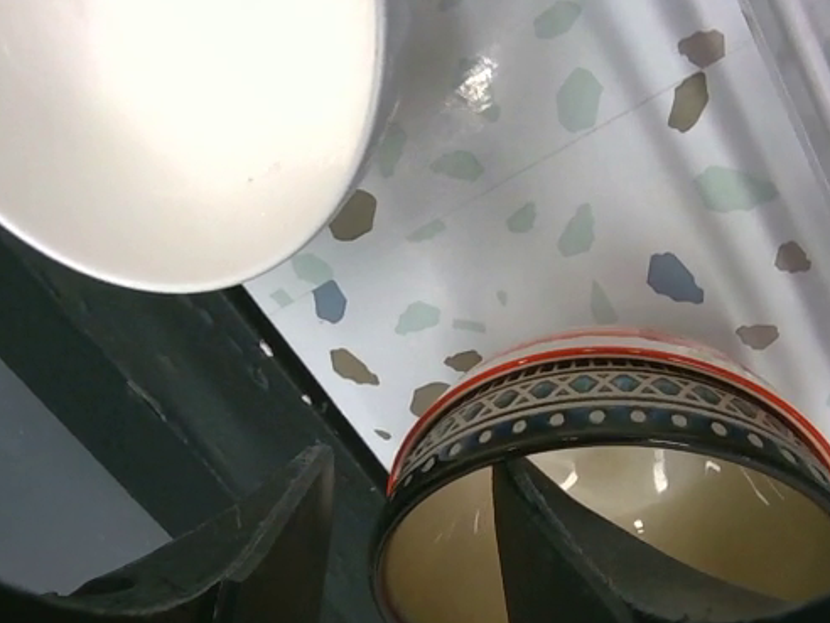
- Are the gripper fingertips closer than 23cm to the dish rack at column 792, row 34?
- yes
